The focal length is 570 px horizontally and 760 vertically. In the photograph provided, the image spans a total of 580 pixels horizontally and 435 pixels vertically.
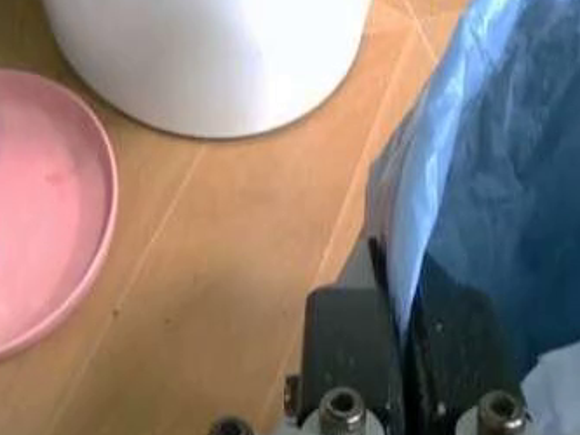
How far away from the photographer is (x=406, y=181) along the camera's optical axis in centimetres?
11.5

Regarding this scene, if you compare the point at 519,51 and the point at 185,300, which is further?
the point at 185,300

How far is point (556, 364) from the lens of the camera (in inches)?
9.58

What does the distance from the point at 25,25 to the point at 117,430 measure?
0.33m

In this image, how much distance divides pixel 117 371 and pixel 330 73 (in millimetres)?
289

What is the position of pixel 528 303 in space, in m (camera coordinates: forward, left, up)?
(0.245, -0.108, -0.029)

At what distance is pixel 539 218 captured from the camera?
0.719ft

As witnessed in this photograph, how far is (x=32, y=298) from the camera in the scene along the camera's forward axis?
1.516 feet

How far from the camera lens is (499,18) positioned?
0.452 feet

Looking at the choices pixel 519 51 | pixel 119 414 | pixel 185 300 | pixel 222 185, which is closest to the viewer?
pixel 519 51

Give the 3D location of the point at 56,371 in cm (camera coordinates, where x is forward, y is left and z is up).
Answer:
(44.7, 18.0, -9.0)

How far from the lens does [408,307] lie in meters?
0.11

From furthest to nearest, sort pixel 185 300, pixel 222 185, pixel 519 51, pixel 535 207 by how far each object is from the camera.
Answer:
pixel 222 185 > pixel 185 300 > pixel 535 207 > pixel 519 51

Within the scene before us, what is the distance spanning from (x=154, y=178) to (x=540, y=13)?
0.42 meters

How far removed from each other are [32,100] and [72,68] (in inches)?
2.36

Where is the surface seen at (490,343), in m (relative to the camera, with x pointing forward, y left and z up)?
(0.100, -0.037, -0.017)

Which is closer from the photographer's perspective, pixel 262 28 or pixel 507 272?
pixel 507 272

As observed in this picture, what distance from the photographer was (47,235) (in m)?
0.49

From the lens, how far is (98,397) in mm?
442

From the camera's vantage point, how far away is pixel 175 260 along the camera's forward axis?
499mm

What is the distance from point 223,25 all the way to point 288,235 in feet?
0.49

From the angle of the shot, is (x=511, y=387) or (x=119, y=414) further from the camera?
(x=119, y=414)

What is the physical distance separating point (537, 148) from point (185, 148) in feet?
1.31
